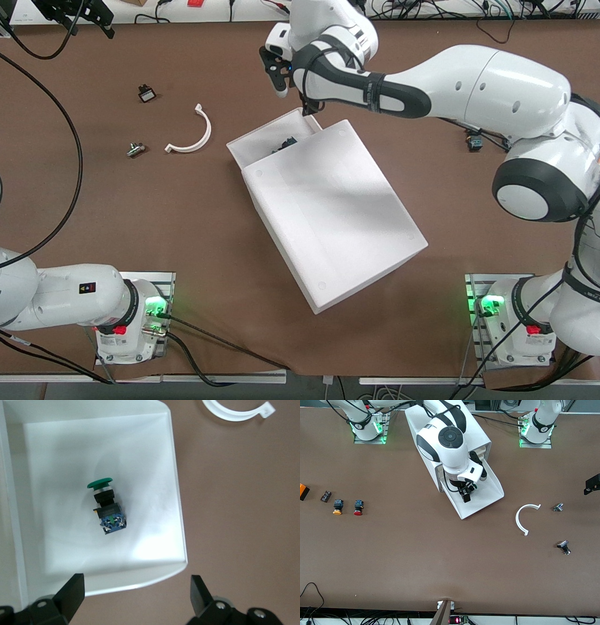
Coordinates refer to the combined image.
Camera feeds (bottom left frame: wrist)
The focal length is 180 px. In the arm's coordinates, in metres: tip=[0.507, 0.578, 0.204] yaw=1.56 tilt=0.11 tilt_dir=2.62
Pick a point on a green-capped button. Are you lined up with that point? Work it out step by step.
Green-capped button: pixel (107, 508)
Spot straight below the gripper: (139, 547)
Error right in the picture ≈ -0.046 m
Error up in the picture ≈ 0.066 m
Picture right, in the arm's axes = (cos(yaw), sin(yaw)) = (cos(1.56), sin(1.56)) = (0.011, 1.000)
Picture up, in the arm's axes = (-sin(yaw), cos(yaw)) = (-1.000, 0.011)
Move = error right · picture right + error up · picture up = -0.046 · (0.011, 1.000) + 0.066 · (-1.000, 0.011) = (-0.067, -0.045) m
Target = tip + move = (0.507, 0.578) + (-0.067, -0.045) = (0.440, 0.533) m
Length of the move = √((-0.067)² + (-0.045)²) = 0.081 m
Lined up (within 0.02 m)? 0.081 ≥ 0.02, so no
